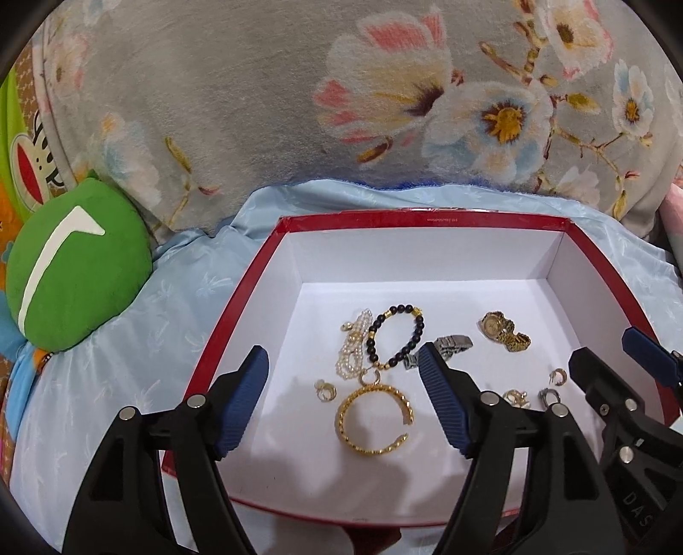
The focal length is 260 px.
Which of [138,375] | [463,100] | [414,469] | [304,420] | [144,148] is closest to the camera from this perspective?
[414,469]

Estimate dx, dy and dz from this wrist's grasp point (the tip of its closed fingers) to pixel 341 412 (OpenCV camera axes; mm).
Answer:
(0, 70, 55)

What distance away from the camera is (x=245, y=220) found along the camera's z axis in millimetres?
360

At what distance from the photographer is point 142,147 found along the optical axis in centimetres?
28.4

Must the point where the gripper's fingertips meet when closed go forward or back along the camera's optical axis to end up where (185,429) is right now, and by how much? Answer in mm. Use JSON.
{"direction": "back", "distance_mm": 75}

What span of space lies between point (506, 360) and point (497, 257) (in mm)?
114

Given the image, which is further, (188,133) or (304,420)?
(188,133)

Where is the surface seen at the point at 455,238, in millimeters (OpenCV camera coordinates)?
(115, -40, 248)

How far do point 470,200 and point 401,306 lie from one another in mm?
182

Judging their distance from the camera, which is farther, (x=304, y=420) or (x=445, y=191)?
(x=445, y=191)

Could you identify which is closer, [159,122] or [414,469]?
[414,469]

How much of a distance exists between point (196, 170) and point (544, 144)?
0.54 m

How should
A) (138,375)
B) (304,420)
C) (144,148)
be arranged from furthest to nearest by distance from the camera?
(144,148) → (138,375) → (304,420)

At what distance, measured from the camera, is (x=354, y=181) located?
0.37m

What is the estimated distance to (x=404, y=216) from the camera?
243 millimetres

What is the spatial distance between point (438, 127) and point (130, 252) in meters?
0.51

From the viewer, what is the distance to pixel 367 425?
17.7 cm

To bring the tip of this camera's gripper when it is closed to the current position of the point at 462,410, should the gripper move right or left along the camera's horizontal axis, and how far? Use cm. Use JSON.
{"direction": "right", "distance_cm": 3.8}

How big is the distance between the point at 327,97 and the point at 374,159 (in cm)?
11.2

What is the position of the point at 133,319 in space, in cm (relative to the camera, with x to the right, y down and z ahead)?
(-29.1, 5.9, 28.0)

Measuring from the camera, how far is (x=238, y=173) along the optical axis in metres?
0.35

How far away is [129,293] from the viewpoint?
32.7 cm

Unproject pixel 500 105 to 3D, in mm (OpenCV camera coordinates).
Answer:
(213, -230, 249)

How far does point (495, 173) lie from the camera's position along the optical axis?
0.34 metres

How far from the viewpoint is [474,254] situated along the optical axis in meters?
0.26

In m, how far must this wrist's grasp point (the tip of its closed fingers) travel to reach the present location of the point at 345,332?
0.12

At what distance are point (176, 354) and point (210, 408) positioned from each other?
0.747ft
